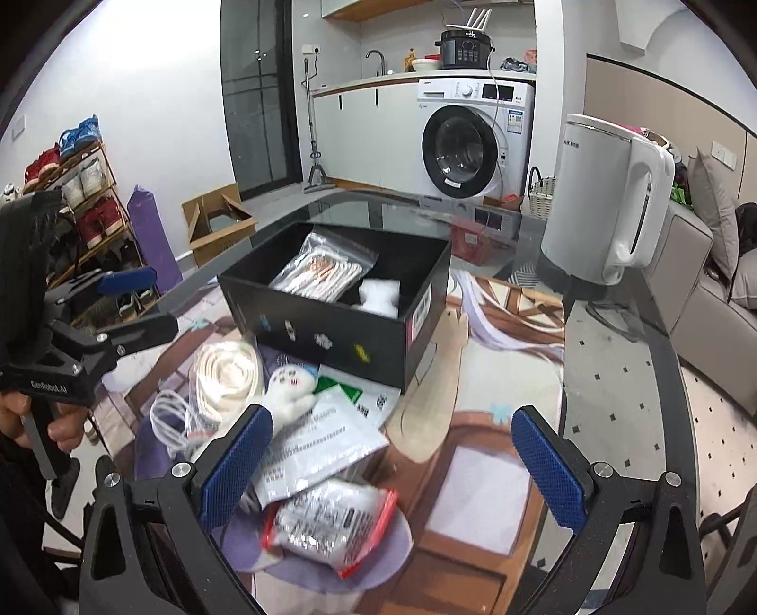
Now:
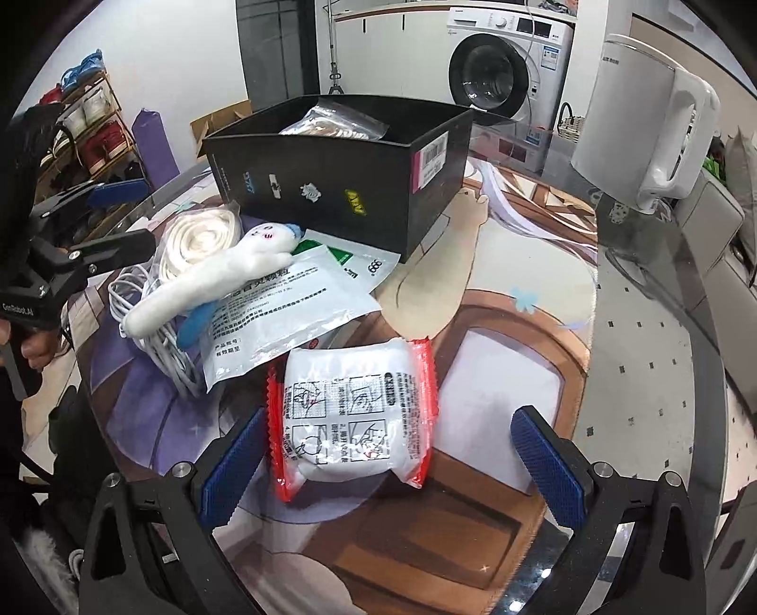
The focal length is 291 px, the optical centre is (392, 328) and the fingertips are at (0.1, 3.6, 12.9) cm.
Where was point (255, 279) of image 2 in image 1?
[290, 423]
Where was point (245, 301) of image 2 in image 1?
[282, 437]
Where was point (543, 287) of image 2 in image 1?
[516, 397]
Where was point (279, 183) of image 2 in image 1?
[294, 329]
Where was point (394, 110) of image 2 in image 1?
[382, 241]
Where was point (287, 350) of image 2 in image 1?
[322, 478]
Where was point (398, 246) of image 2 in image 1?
[398, 383]
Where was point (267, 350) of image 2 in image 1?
[306, 478]
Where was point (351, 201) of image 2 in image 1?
[359, 353]
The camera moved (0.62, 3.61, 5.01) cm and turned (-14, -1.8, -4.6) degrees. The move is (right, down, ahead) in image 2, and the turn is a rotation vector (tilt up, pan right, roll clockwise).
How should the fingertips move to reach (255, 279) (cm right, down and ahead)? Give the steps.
In image 1: (290, 423)
Lens distortion: too large to triangulate
Depth by eye ≈ 14.4 cm
Right of the camera ≈ -7.4 cm
Down from the camera ≈ -2.6 cm
Offset = (right, down, depth) - fingertips = (-7.4, -2.6, 14.4) - (0.1, 3.6, 12.9) = (-7.5, -6.2, 1.5) cm
Is that point where the fingertips would close? no
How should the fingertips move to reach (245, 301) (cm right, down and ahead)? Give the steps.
In image 1: (282, 437)
Lens distortion: too large to triangulate
Depth by eye ≈ 13.4 cm
Right of the camera ≈ -7.5 cm
Down from the camera ≈ -1.4 cm
Offset = (right, down, depth) - fingertips = (-7.5, -1.4, 13.4) - (0.1, 3.6, 12.9) = (-7.6, -5.0, 0.5) cm
Is that point where the fingertips would close? no
